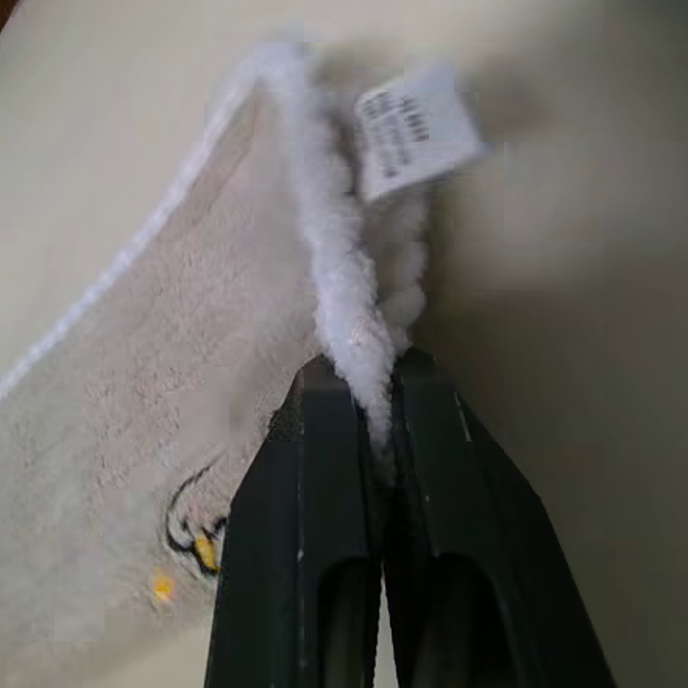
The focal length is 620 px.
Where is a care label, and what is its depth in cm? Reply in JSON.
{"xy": [417, 130], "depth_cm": 9.6}
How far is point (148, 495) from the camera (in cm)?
12.9
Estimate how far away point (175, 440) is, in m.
0.127
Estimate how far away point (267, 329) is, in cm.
11.5
